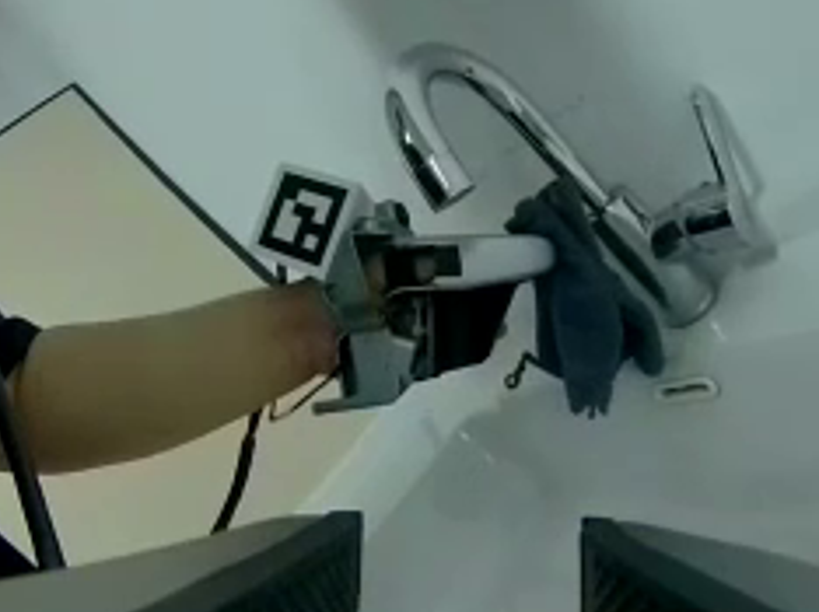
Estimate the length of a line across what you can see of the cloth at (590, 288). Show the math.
Physical size ≈ 6.1 cm
Opposite edges: (538, 324), (619, 269)
Size in the image = √((619 − 538)² + (324 − 269)²) = 98 px
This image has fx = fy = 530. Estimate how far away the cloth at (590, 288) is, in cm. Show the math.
Distance = focal length × physical size ÷ size in the image = 530 × 6.1 ÷ 98 = 33.0 cm
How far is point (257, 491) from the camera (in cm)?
90.8
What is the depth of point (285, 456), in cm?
95.1
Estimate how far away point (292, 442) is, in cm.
96.6
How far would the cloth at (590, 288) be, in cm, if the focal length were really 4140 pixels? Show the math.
Distance = focal length × physical size ÷ size in the image = 4140 × 6.1 ÷ 98 = 257.7 cm
